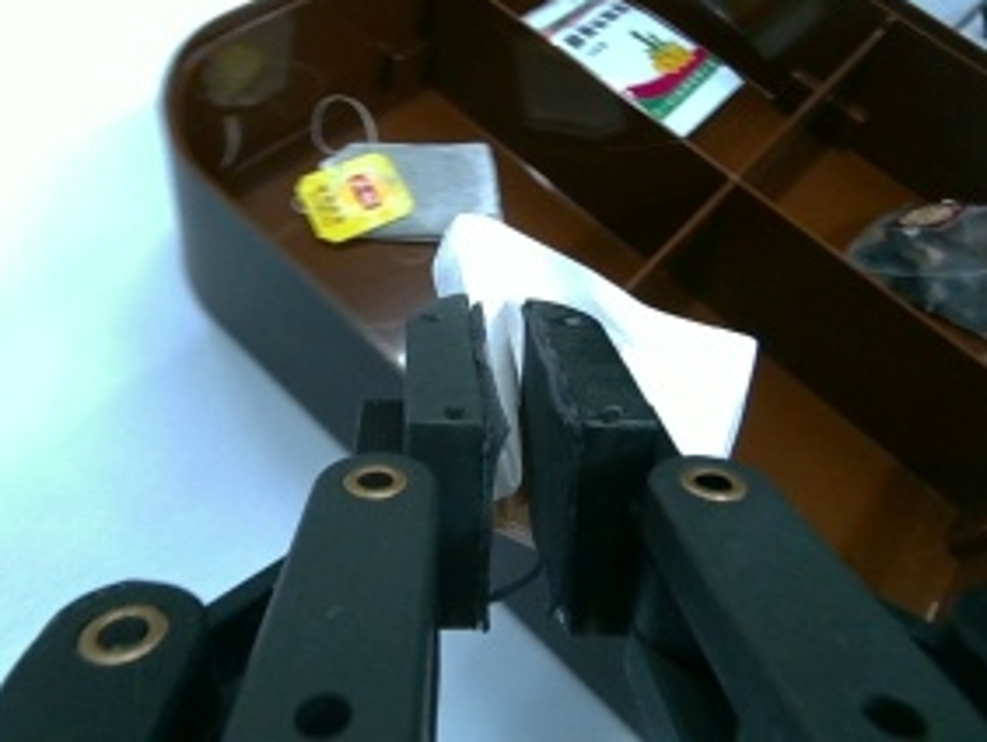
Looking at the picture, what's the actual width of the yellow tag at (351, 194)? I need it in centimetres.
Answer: roughly 3.3 centimetres
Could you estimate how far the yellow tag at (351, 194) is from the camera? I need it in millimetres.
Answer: 246 millimetres.
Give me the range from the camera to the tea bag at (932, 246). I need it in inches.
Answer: Approximately 10.4 inches.
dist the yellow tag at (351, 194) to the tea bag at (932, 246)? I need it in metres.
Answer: Roughly 0.202 metres in a straight line.
